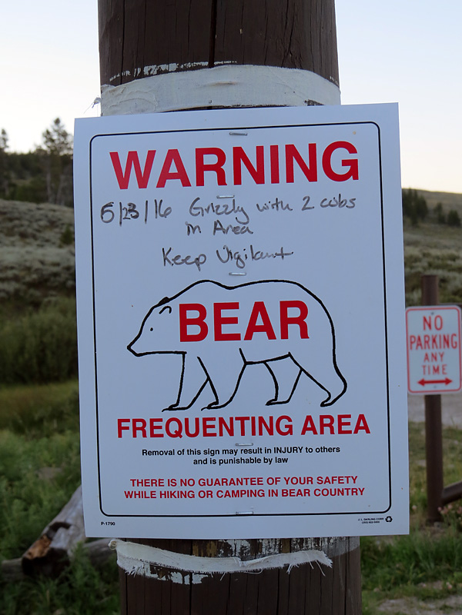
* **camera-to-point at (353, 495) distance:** 0.892 m
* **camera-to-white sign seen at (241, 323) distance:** 0.882 m
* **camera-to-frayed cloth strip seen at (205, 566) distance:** 0.887 m
